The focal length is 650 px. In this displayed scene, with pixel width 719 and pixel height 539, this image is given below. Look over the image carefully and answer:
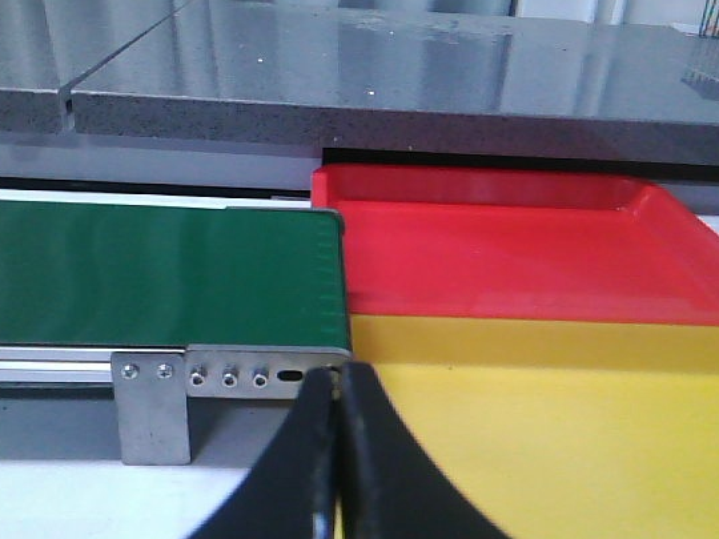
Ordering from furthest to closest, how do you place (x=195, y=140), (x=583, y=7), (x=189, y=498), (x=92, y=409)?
(x=583, y=7)
(x=195, y=140)
(x=92, y=409)
(x=189, y=498)

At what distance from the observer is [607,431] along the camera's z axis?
37.4 centimetres

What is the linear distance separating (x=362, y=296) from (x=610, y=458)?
0.19m

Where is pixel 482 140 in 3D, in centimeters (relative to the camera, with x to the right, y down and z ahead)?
(11.0, -11.6, 58.8)

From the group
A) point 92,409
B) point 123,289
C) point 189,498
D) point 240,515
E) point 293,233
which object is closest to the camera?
point 240,515

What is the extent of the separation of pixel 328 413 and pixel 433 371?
31.7cm

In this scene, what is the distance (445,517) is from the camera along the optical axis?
0.07 meters

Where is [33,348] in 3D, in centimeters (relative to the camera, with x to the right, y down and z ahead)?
(-14.7, 3.5, 29.6)

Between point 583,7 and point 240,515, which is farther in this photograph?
point 583,7

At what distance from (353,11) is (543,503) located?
35.50 inches

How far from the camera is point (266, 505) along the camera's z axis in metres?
0.07

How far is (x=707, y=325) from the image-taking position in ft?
1.37

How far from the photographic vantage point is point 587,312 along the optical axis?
1.377ft

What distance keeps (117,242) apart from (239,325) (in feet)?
0.37

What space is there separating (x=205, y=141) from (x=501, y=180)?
0.904 feet

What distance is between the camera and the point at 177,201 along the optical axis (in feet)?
1.99

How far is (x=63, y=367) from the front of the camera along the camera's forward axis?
0.987 feet

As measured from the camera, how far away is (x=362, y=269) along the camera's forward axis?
512 millimetres

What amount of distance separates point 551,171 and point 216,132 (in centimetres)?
31.3

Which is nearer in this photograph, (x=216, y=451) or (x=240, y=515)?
(x=240, y=515)

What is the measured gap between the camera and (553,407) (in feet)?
1.27

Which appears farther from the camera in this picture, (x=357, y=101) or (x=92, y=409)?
(x=357, y=101)

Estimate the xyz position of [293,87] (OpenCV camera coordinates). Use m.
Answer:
(-0.063, -0.173, 0.614)
